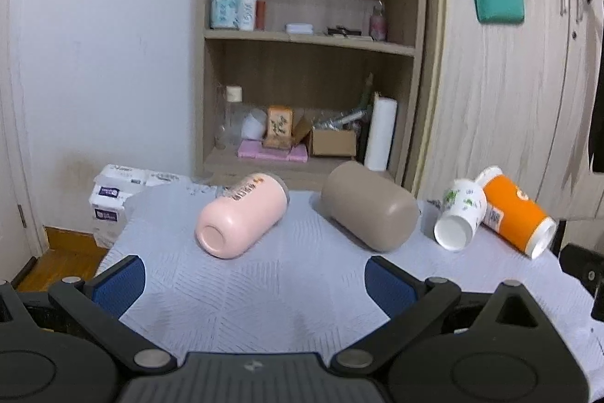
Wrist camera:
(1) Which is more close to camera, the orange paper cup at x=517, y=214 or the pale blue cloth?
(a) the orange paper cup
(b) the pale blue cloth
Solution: (b)
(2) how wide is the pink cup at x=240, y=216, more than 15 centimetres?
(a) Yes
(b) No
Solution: (b)
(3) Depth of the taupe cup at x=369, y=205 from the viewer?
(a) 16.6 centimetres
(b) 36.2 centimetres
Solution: (b)
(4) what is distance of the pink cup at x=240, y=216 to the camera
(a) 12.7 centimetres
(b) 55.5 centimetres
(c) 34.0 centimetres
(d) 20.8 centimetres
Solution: (c)
